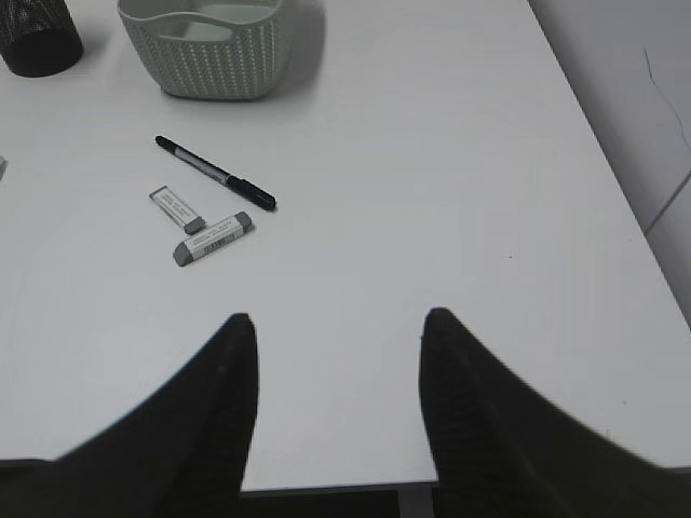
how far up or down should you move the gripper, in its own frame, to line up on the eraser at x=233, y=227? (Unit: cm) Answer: Go 9.1cm down.
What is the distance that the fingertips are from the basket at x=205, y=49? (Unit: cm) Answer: 41.5cm in a straight line.
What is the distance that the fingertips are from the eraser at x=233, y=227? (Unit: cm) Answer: 31.2cm in a straight line.
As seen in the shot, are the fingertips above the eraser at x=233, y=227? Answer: No.
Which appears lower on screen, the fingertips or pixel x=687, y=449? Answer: Pixel x=687, y=449 is lower in the 2D image.
